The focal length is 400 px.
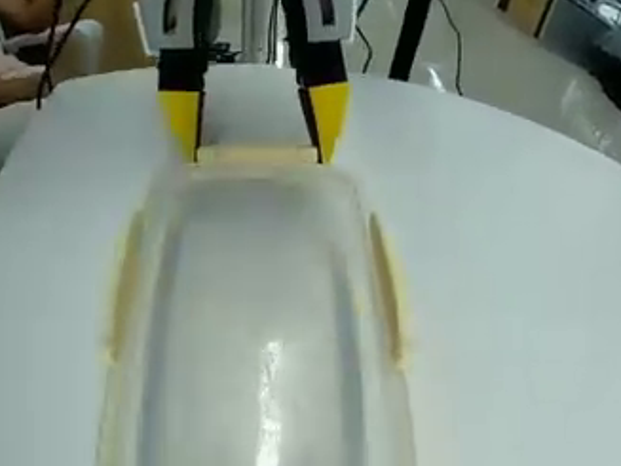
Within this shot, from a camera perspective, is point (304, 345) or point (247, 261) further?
point (247, 261)

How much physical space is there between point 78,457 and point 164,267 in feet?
0.376

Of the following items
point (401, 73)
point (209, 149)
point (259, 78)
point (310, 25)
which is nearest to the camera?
point (310, 25)

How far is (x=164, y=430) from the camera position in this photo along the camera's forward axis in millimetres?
162

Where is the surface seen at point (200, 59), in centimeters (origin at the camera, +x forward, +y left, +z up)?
(18.7, 5.0, 9.1)

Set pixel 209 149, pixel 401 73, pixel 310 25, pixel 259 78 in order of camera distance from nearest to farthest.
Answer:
1. pixel 310 25
2. pixel 209 149
3. pixel 259 78
4. pixel 401 73

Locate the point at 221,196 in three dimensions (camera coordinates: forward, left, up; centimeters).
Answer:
(25.8, 5.7, 2.5)

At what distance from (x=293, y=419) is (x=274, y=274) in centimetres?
7.9

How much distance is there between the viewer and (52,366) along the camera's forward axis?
0.178m

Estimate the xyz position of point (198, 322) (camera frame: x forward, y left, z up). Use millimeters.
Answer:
(199, 58, -46)

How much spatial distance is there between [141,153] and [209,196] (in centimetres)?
8.5

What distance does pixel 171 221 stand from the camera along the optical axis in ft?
0.777

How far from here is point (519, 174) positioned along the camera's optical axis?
36.0 centimetres

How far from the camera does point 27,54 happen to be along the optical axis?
76.4 cm

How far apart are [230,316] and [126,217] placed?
0.358ft

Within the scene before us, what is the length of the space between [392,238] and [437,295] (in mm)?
49

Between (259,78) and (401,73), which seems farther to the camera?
(401,73)

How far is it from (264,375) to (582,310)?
25.9 cm

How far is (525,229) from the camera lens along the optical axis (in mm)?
308

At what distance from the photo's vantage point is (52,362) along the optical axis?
0.180 m

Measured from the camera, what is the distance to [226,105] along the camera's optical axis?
345 mm

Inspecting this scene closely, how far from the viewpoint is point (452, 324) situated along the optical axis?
23.5 cm

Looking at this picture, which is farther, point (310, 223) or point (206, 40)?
point (310, 223)
